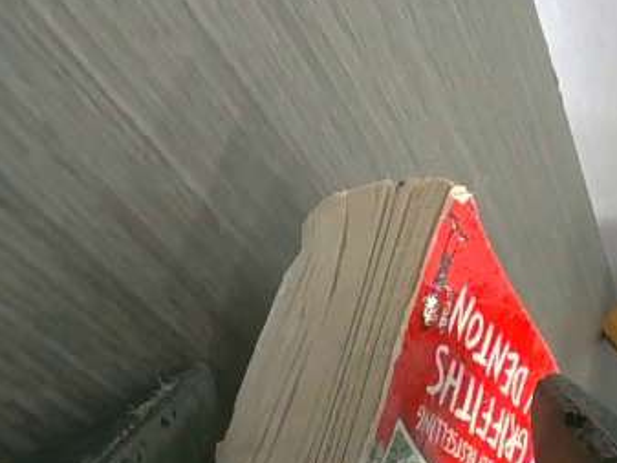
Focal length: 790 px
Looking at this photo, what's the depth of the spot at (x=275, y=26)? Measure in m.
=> 0.180 metres.
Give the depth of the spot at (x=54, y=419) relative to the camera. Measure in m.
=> 0.125 metres.
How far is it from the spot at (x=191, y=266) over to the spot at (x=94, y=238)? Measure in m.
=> 0.024 metres.
